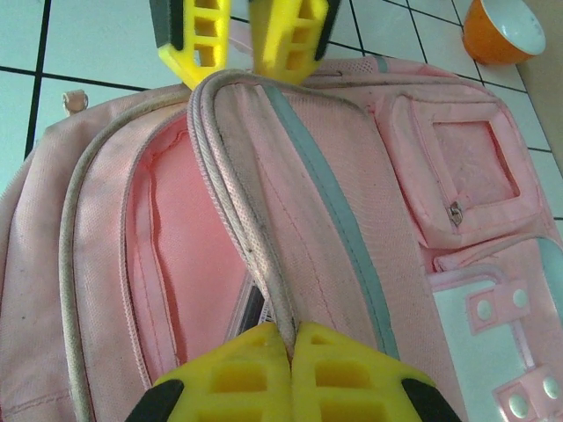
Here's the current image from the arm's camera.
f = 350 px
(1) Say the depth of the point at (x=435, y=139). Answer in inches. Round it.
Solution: 10
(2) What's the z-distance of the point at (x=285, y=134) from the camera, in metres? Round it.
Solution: 0.13
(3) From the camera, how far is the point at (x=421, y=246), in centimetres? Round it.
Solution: 21
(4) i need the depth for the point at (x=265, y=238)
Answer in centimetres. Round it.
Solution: 9
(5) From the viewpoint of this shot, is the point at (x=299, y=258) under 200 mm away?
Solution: yes
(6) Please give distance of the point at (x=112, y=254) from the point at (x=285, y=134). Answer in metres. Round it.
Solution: 0.09
